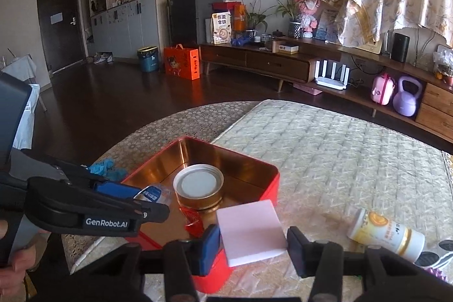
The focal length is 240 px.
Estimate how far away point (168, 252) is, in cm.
8.3
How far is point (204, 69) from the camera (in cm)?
225.0
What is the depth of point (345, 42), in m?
1.527
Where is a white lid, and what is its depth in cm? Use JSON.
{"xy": [199, 180], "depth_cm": 35.6}
